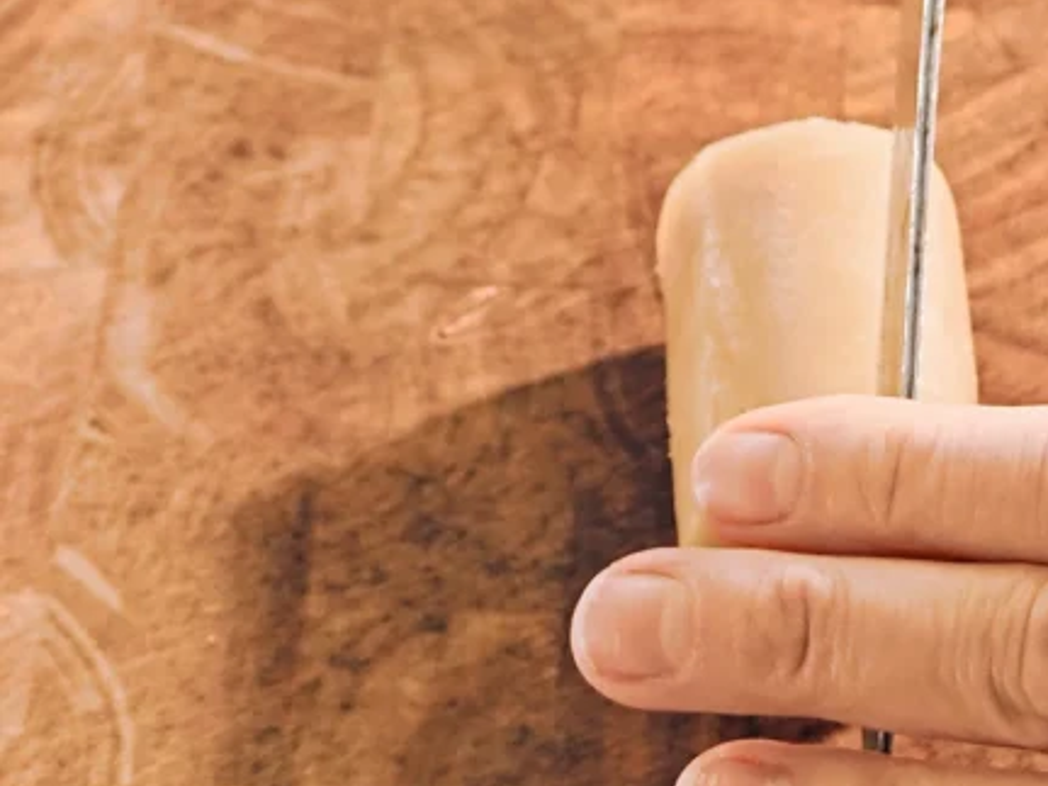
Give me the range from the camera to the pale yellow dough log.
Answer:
approx. 39.1 cm
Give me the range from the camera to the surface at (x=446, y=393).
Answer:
approx. 42.0 cm
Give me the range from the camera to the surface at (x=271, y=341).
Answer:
approx. 42.4 cm
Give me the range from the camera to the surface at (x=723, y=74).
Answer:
approx. 44.0 cm
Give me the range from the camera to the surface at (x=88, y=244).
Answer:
approx. 43.0 cm
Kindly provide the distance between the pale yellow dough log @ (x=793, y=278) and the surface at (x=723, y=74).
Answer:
approx. 5.8 cm
